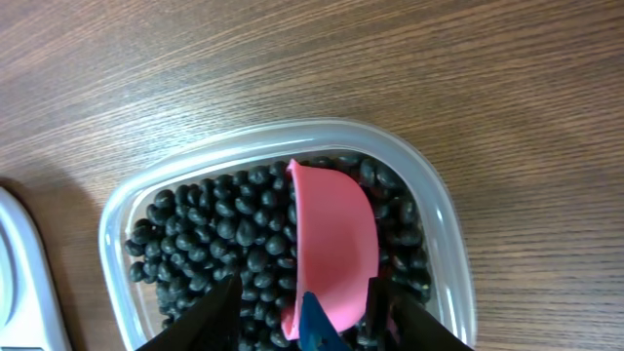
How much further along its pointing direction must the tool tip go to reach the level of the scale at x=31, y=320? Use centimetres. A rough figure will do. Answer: Approx. 12 centimetres.
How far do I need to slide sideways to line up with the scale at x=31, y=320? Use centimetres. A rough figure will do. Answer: Left: 24 centimetres.
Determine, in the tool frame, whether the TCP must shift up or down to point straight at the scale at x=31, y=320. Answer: Down.
